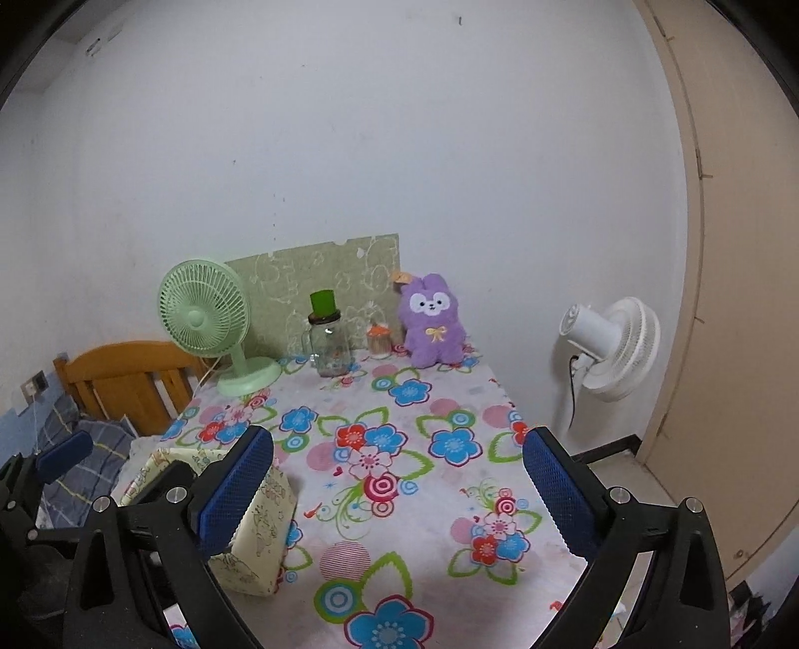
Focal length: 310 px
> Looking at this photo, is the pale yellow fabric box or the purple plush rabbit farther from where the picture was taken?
The purple plush rabbit
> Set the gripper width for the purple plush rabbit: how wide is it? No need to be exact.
13 centimeters
